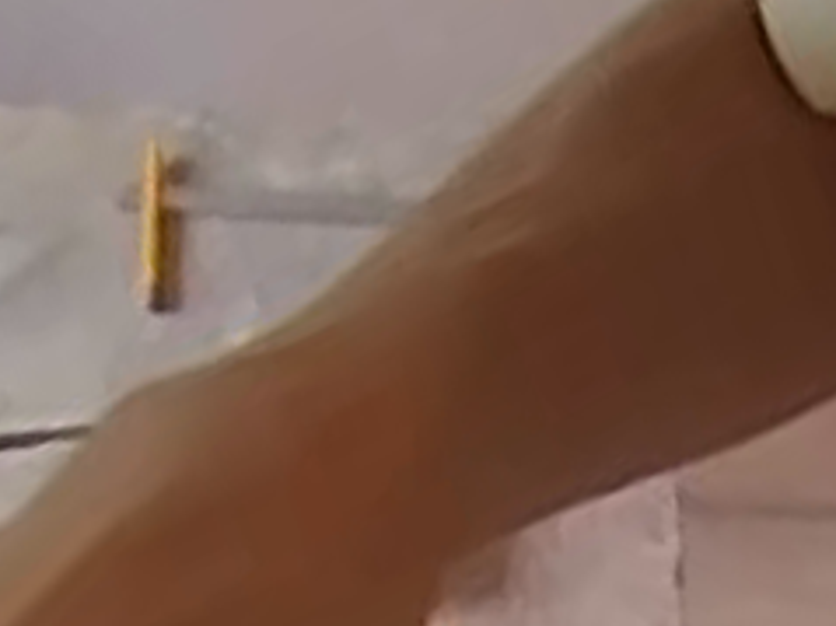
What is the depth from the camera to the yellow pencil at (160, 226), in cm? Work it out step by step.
Edges: (158, 139), (158, 314)
Actual size across the line of sight ≈ 8.3 cm
Apparent size = 314 − 139 = 175 px
Focal length ≈ 2390 px
Distance from the camera = focal length × actual size / apparent size = 2390 × 8.3 / 175 = 113.4 cm
